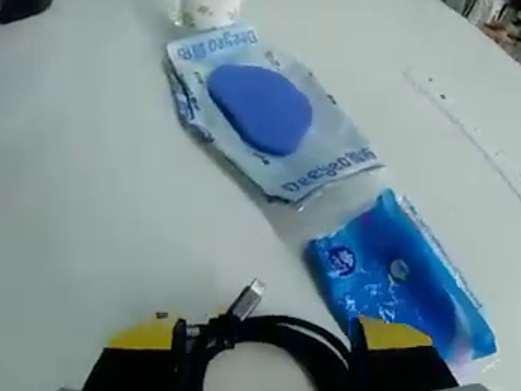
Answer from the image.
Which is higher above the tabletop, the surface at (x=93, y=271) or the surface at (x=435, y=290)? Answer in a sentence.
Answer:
Of the surface at (x=93, y=271) and the surface at (x=435, y=290), the surface at (x=435, y=290) is higher.
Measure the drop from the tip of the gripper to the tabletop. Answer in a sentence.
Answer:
To bring its tips level with the tabletop, the hand must descend 49 millimeters.
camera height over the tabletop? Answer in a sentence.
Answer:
The lens's height over the tabletop is 180 millimeters.
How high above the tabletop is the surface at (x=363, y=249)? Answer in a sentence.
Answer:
The surface at (x=363, y=249) is 15 millimeters above the tabletop.
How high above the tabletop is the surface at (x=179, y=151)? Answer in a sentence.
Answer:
The surface at (x=179, y=151) is 0 millimeters above the tabletop.
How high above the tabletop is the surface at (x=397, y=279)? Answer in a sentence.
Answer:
Measured up from the tabletop, the surface at (x=397, y=279) is at 16 millimeters.
